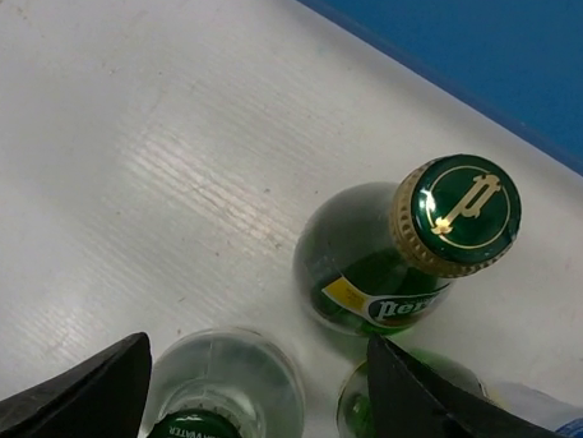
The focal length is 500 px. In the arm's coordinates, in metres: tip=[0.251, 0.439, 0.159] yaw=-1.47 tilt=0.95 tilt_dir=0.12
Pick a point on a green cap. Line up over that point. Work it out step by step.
Green cap: at (216, 419)
Going straight down, the gripper lands at: (276, 335)
Gap right in the image: about -0.009 m
Gap up in the image: about -0.018 m
Image right, in the arm's axes = (cos(yaw), sin(yaw)) = (cos(-1.47), sin(-1.47)) = (0.101, -0.995)
Image up, in the arm's axes = (-sin(yaw), cos(yaw)) = (0.995, 0.101)
Move = gap right * image right + gap up * image up = -0.009 * (0.101, -0.995) + (-0.018) * (0.995, 0.101) = (-0.019, 0.007) m
Goal = tip + move = (0.251, 0.439) + (-0.019, 0.007) = (0.232, 0.446) m
Length of the move = sqrt((-0.019)^2 + 0.007^2) = 0.02025 m
Lined up before moving (within 0.02 m)? 0.02025 >= 0.02, so no
